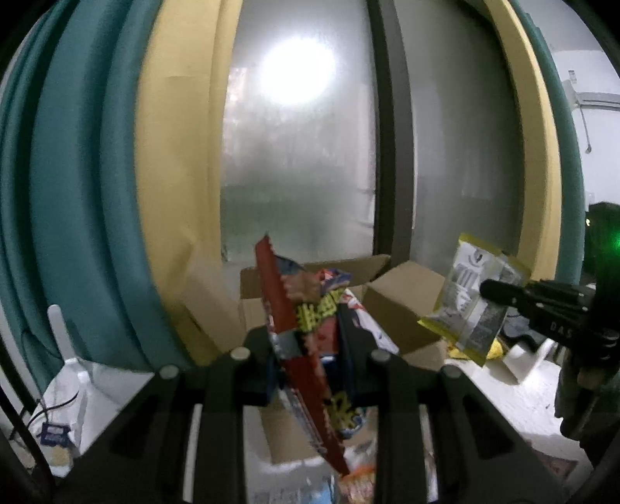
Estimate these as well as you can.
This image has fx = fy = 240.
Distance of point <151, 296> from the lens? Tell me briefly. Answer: 0.271 metres, roughly.
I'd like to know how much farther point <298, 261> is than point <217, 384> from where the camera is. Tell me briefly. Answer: 0.443 metres more distance.
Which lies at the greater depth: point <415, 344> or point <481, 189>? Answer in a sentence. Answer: Point <481, 189> is more distant.
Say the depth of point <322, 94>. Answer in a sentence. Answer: It's 0.438 metres away.
